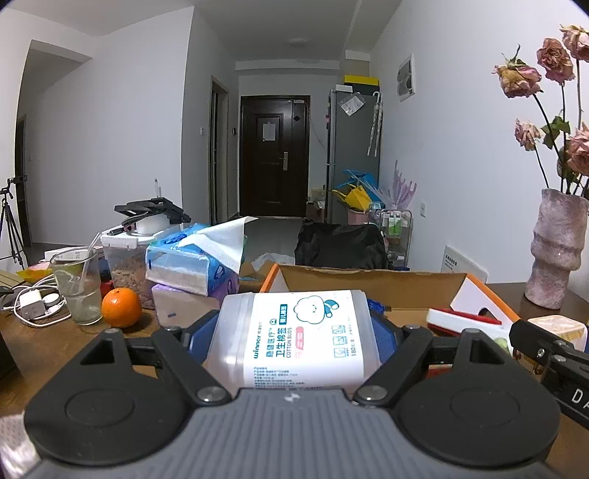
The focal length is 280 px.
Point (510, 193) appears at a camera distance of 32 inches.
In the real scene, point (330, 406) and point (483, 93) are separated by 55 inches, point to point.
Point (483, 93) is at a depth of 35 inches.
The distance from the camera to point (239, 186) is 180 inches.
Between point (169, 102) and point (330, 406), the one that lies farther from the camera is point (169, 102).
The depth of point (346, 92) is 101 inches.
